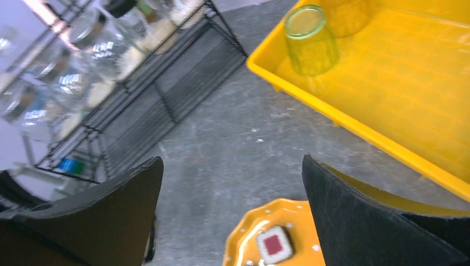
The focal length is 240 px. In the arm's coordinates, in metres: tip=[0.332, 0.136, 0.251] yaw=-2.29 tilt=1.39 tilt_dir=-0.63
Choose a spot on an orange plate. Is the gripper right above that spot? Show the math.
Orange plate: at (286, 213)
Going straight down, the gripper lands at: (308, 215)
Offset right in the picture ≈ -0.030 m
Offset up in the picture ≈ 0.004 m
Picture right, in the arm's axes = (cos(yaw), sin(yaw)) = (cos(-2.29), sin(-2.29)) = (-0.659, -0.752)
Picture up, in the arm's axes = (-sin(yaw), cos(yaw)) = (0.752, -0.659)
Move = offset right × picture right + offset up × picture up = -0.030 × (-0.659, -0.752) + 0.004 × (0.752, -0.659) = (0.023, 0.020) m
New position = tip + move = (0.332, 0.136) + (0.023, 0.020) = (0.355, 0.156) m
Length of the move = √(0.023² + 0.020²) = 0.030 m
Lined up (within 0.02 m)? 0.030 ≥ 0.02, so no
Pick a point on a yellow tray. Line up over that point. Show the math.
Yellow tray: at (392, 93)
Going straight down, the gripper lands at: (308, 215)
Offset right in the picture ≈ 0.146 m
Offset up in the picture ≈ 0.160 m
Picture right, in the arm's axes = (cos(yaw), sin(yaw)) = (cos(-2.29), sin(-2.29)) = (-0.659, -0.752)
Picture up, in the arm's axes = (-sin(yaw), cos(yaw)) = (0.752, -0.659)
Move = offset right × picture right + offset up × picture up = 0.146 × (-0.659, -0.752) + 0.160 × (0.752, -0.659) = (0.024, -0.215) m
New position = tip + move = (0.332, 0.136) + (0.024, -0.215) = (0.356, -0.079) m
Length of the move = √(0.024² + (-0.215)²) = 0.216 m
Lined up before moving (within 0.02 m)? 0.216 ≥ 0.02, so no
